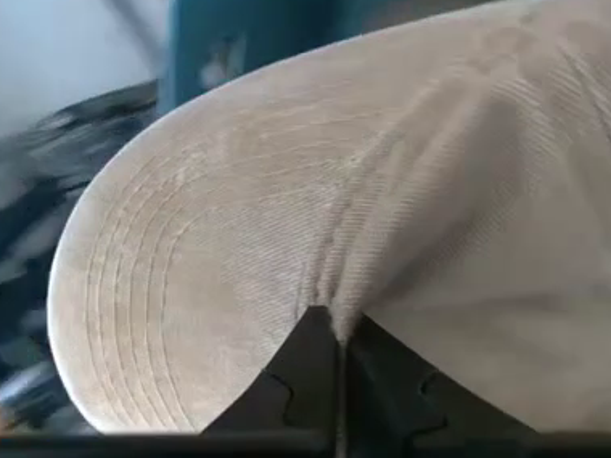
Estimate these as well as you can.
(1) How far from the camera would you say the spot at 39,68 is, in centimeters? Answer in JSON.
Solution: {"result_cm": 197.7}
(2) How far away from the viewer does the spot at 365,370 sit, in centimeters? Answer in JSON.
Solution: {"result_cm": 7.6}
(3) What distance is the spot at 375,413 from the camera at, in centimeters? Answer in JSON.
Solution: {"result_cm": 7.1}
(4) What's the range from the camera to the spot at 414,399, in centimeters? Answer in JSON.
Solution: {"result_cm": 6.7}
